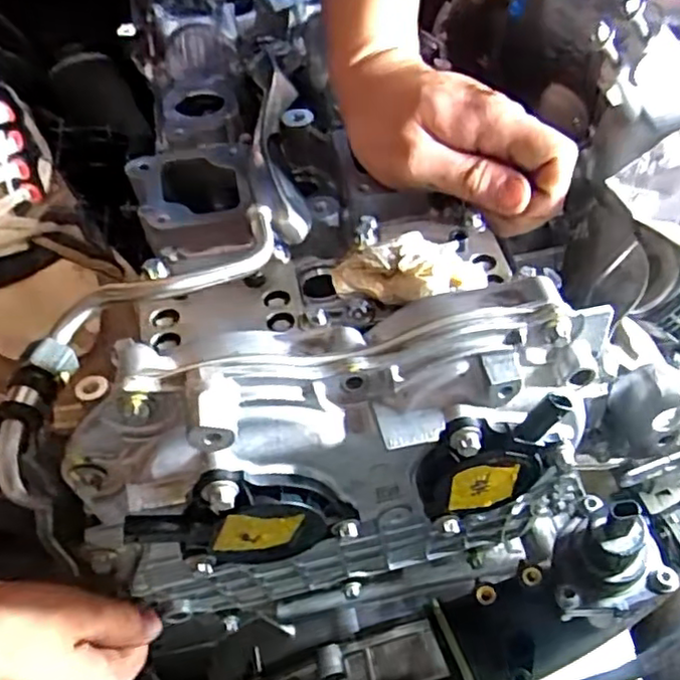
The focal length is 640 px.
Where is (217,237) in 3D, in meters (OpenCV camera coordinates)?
(-0.057, -0.047, 0.353)

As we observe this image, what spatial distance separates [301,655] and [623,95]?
1.277 ft

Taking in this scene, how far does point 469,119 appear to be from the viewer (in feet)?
1.040

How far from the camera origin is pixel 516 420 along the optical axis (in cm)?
25.9

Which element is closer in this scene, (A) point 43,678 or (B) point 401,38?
(A) point 43,678

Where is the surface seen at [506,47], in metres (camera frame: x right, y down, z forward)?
(0.134, -0.222, 0.536)

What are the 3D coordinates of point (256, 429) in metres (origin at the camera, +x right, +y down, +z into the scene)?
(-0.031, 0.035, 0.253)

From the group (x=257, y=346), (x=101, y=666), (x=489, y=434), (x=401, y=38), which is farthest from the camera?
(x=401, y=38)

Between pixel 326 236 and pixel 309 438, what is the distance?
0.146 metres

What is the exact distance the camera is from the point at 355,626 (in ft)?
1.345

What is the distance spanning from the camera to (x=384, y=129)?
1.114 ft

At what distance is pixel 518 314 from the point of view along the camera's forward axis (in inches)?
9.97

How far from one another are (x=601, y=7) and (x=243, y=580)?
43.4 cm

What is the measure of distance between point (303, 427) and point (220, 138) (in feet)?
0.742

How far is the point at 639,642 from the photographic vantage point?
442 millimetres

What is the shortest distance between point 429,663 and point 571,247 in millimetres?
287

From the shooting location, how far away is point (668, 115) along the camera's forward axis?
35.4 centimetres

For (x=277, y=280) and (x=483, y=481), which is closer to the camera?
(x=483, y=481)

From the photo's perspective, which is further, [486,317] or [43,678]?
[43,678]

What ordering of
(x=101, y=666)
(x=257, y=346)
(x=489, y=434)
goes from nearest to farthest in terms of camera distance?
(x=489, y=434) → (x=257, y=346) → (x=101, y=666)

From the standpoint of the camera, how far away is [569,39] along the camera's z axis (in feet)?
1.495

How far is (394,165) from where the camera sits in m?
0.335

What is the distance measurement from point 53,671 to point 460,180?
28.9cm
